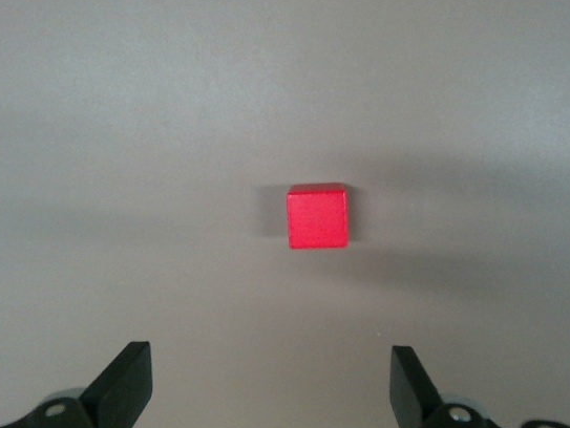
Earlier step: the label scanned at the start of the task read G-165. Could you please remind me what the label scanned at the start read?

The label scanned at the start read G-165.

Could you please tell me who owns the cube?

I'm sorry, but the photo can't show who owns it.

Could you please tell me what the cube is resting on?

The cube is resting on a plain grey surface.

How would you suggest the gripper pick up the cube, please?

Gently, by two opposite sides, please.

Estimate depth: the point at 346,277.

40.2 centimetres

